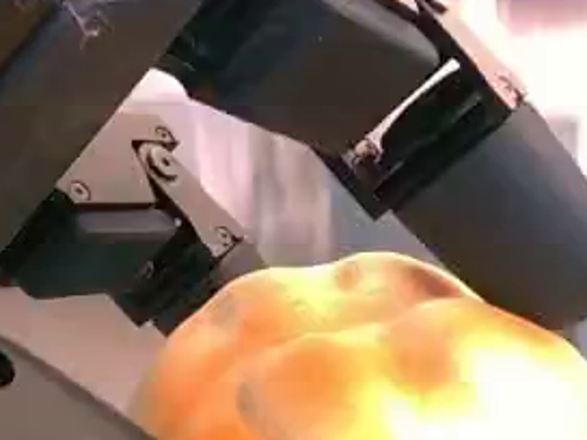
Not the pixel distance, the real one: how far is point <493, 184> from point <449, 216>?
0.8 cm.
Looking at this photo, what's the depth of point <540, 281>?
14.0 cm.
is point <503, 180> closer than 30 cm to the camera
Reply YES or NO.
YES.
